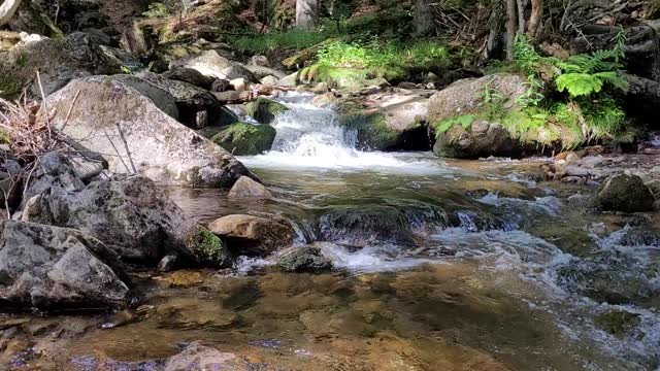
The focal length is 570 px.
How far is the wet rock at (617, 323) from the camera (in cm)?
383.6
